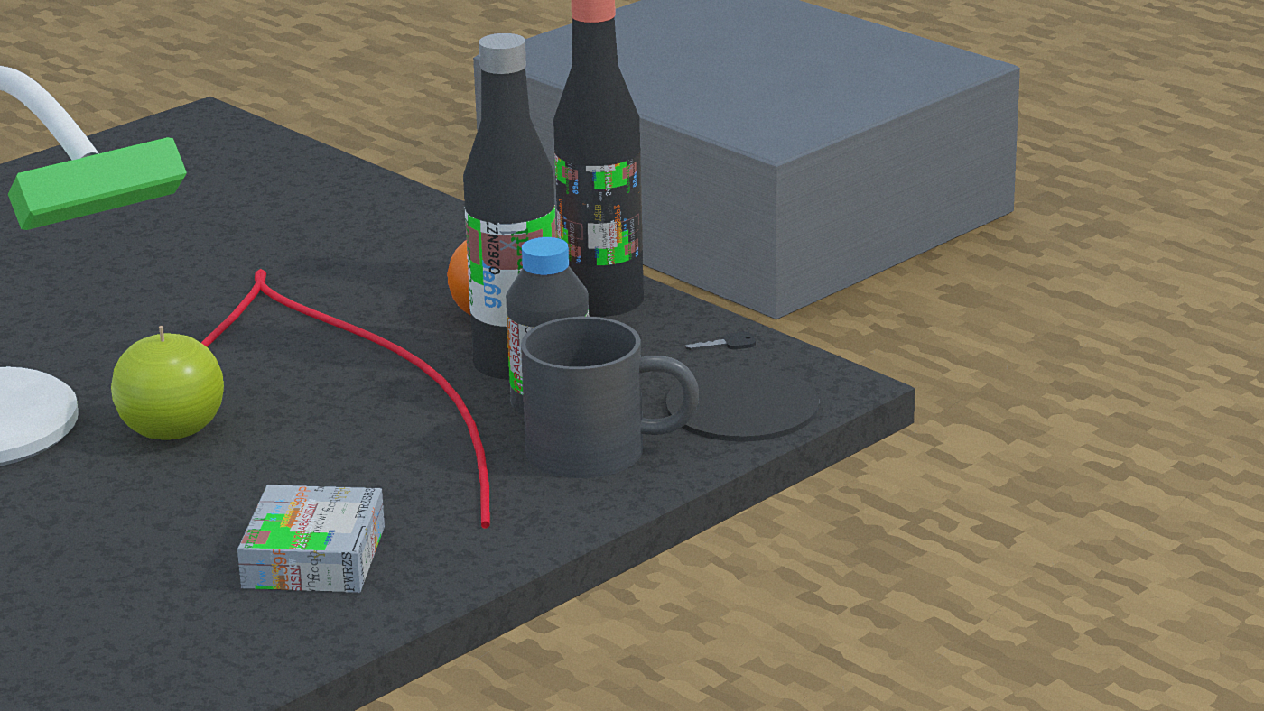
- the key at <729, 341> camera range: 1.86 m
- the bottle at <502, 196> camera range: 1.76 m
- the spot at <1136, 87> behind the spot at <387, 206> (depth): 1.94 m
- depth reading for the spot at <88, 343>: 1.88 m
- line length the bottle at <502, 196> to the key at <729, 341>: 0.20 m
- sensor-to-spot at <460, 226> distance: 2.05 m
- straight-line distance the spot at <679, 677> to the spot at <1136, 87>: 1.73 m
